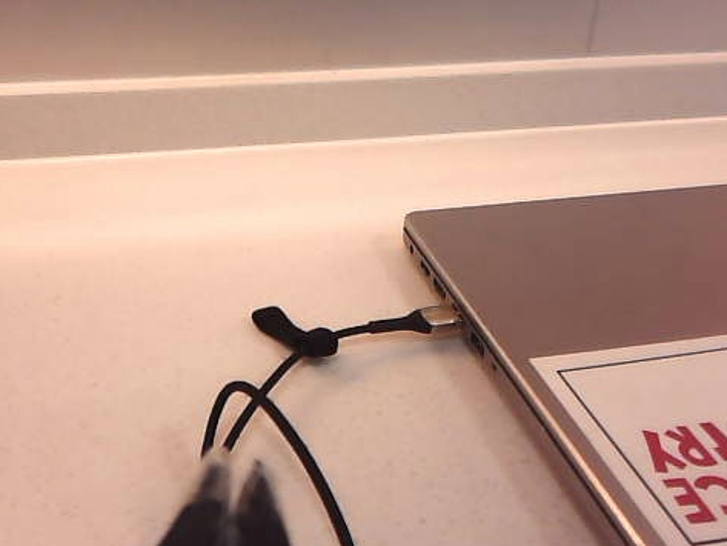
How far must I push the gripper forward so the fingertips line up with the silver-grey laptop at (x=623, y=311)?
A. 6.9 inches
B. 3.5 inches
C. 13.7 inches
A.
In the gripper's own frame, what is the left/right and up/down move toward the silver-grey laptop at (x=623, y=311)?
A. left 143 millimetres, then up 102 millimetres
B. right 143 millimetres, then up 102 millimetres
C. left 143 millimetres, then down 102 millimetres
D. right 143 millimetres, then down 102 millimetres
D.
